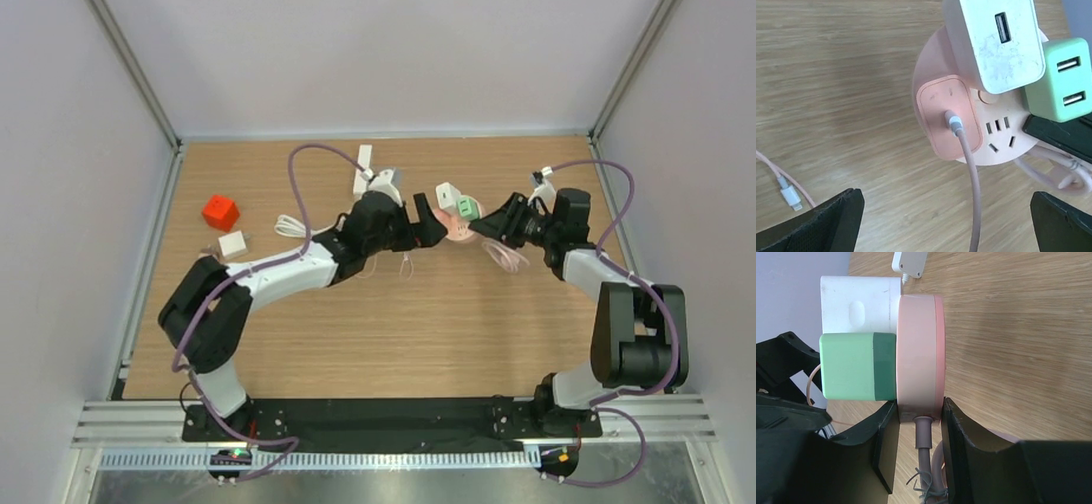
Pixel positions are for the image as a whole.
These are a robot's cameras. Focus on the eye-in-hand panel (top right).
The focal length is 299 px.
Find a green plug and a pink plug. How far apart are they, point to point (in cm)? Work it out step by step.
Green plug: at (1060, 78), depth ≈ 14.9 cm
Pink plug: at (951, 116), depth ≈ 15.3 cm
Offset in the image plane ≈ 5.8 cm
Depth offset = 15.3 - 14.9 = 0.4 cm
Distance = √(offset in the image plane² + depth offset²) = √(5.8² + 0.4²) = 5.8 cm
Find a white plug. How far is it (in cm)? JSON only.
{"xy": [998, 33], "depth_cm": 12.8}
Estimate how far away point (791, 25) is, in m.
0.242
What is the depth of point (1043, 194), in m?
0.140
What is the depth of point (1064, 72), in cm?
14.9
